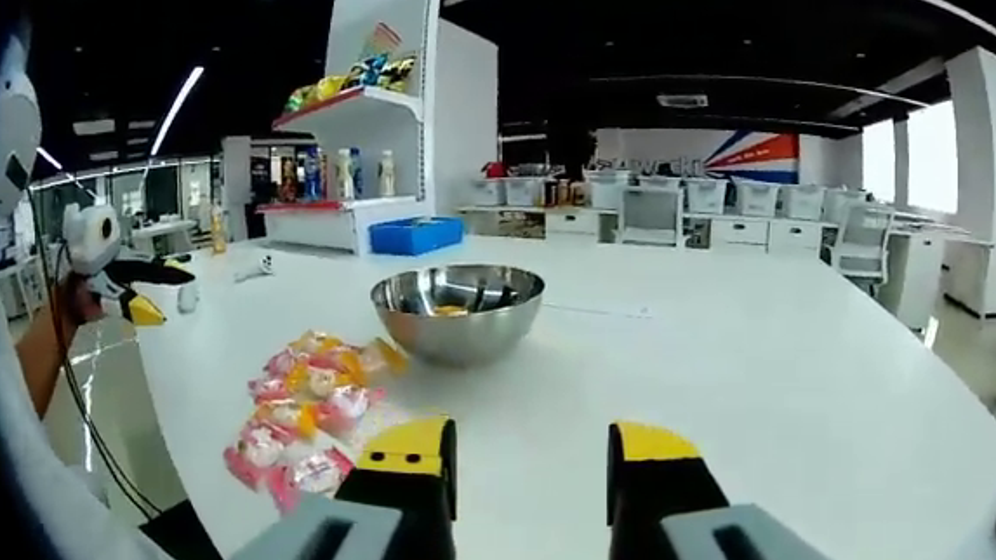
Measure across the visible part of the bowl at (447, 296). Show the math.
Actual size ≈ 15.7 cm
Edge pixels: (379, 315), (534, 315)
Apparent size = 534 - 379 = 155 px
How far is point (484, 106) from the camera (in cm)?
352.1
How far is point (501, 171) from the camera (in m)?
3.094
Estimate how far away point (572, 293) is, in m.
0.683
